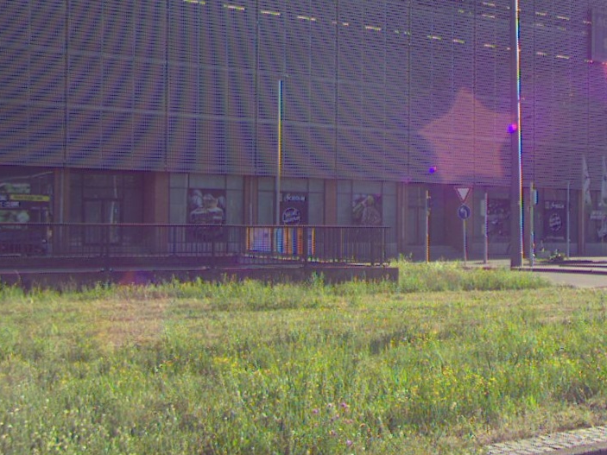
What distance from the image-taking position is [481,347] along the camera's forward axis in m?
9.44

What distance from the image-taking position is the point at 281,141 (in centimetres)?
5036

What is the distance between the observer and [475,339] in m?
9.87

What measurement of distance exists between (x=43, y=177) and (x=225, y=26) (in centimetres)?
1313

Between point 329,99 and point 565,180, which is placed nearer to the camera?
point 329,99

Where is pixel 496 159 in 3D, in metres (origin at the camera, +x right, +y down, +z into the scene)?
(13.37, -4.54, 58.27)

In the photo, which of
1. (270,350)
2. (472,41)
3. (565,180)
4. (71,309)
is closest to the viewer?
(270,350)

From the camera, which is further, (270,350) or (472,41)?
(472,41)

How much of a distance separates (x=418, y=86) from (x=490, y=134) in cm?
670

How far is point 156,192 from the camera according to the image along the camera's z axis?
4719 centimetres

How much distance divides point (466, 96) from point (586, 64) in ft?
39.2

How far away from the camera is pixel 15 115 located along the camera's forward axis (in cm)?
4305

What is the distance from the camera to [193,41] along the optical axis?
1866 inches

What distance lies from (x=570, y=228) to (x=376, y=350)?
5649 cm

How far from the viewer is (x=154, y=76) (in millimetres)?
46382

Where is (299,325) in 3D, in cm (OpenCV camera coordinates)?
(-5, 118, 1068)

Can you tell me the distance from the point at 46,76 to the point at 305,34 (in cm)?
1546

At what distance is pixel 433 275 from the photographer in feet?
71.4

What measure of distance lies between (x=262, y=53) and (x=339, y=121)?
20.3 ft

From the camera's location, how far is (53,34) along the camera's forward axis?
4386cm

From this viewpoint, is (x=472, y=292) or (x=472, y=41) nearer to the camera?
(x=472, y=292)

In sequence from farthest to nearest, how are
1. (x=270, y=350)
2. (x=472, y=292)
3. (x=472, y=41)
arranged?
(x=472, y=41) > (x=472, y=292) > (x=270, y=350)

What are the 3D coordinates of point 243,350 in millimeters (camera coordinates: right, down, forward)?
(-608, 1227, 8915)
